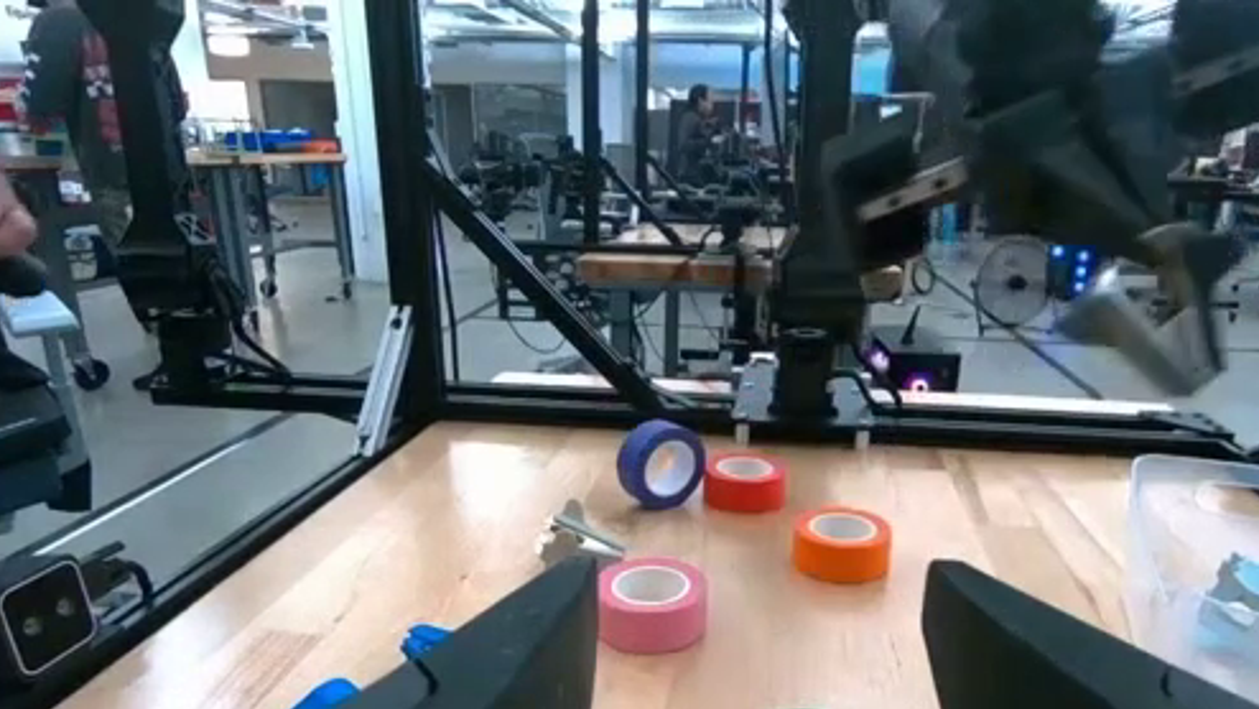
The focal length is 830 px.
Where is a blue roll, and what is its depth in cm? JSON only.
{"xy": [661, 455], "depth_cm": 63.6}
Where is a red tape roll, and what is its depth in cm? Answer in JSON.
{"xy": [745, 483], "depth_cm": 59.5}
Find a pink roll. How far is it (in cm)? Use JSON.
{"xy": [651, 587], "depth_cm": 45.9}
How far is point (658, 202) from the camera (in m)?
2.047
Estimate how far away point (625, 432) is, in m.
0.762
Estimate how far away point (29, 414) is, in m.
1.455
